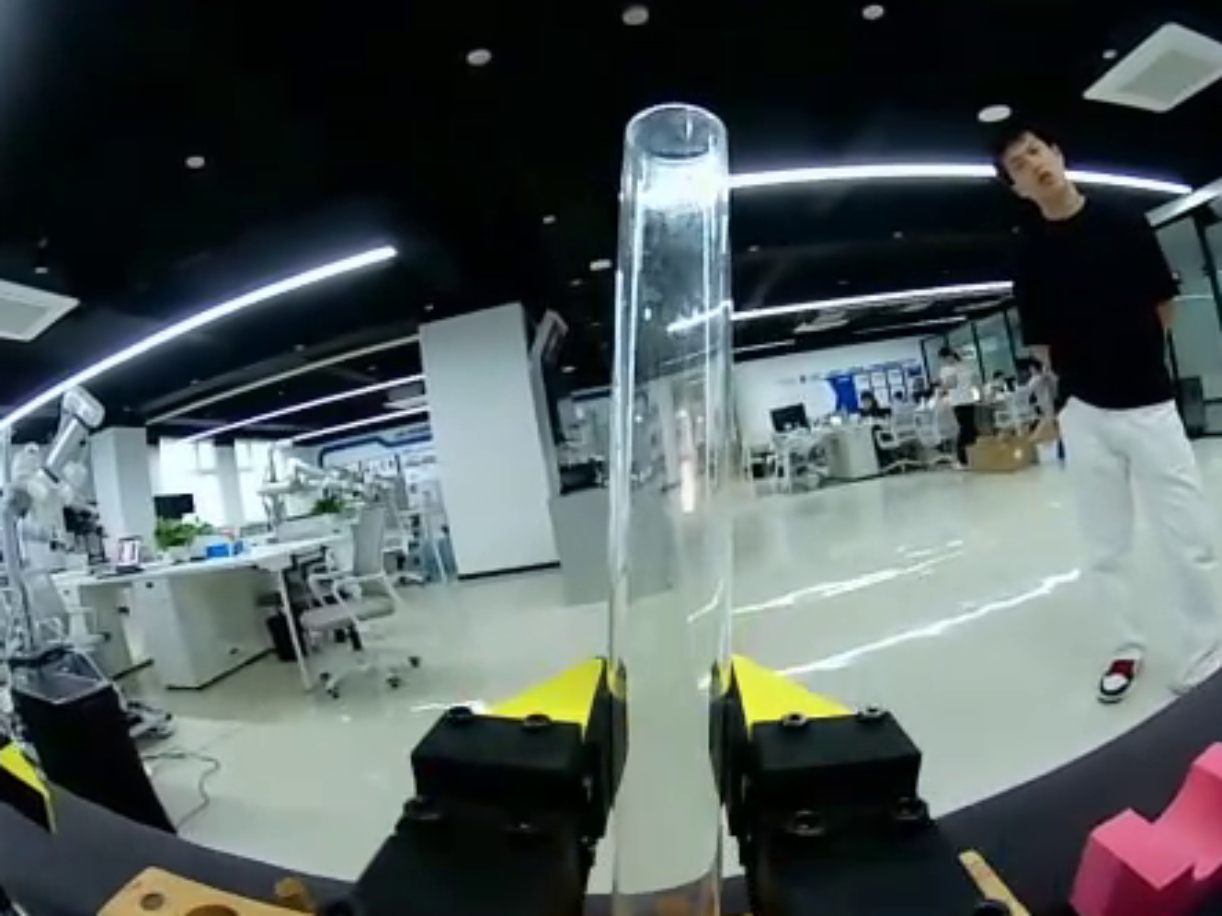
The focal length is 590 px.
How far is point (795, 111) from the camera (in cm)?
306.7
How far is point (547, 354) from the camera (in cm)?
524.2
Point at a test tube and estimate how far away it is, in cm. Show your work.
Position in the image: (674, 459)
Edges: (611, 561), (729, 561)
Size in pixels = 729 − 611 = 118 px
Real size ≈ 2.1 cm
Distance from the camera = focal length × real size ÷ size in pixels = 590 × 2.1 ÷ 118 = 10.5 cm
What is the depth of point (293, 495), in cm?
377.6
